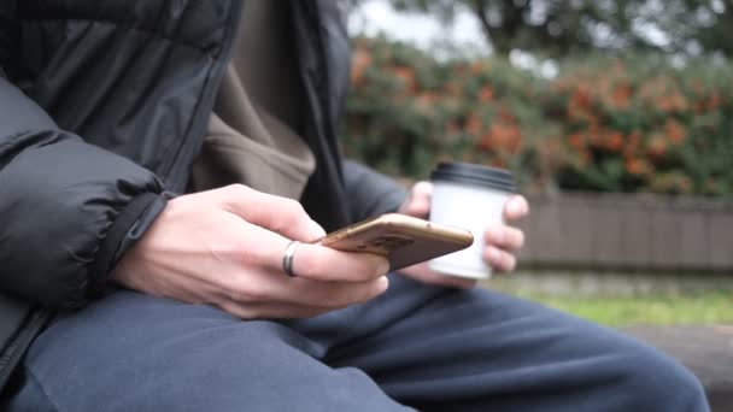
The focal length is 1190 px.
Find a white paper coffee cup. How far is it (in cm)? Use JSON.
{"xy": [468, 211], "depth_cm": 112.5}
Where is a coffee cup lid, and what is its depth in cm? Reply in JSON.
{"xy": [474, 175], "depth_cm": 111.5}
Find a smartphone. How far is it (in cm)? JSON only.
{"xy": [399, 239], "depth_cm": 81.3}
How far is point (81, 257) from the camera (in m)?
0.824
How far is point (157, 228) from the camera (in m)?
0.866
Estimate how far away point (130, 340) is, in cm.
81.8
